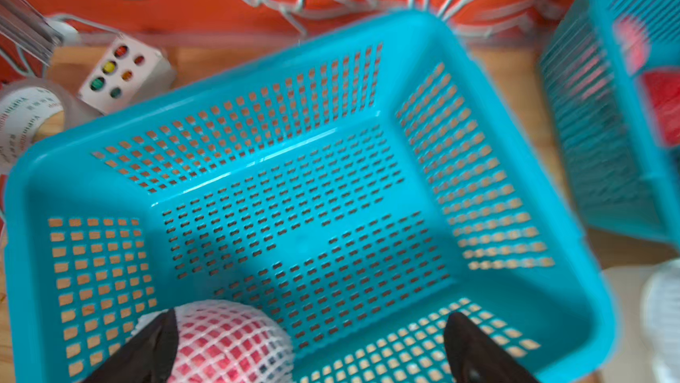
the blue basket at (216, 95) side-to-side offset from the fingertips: 7.4 cm to the left
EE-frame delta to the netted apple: 5.6 cm to the left, 10.0 cm down and 4.9 cm forward
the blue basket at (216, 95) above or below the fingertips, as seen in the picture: above
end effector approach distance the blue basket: 14.7 cm
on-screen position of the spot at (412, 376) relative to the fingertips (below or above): below
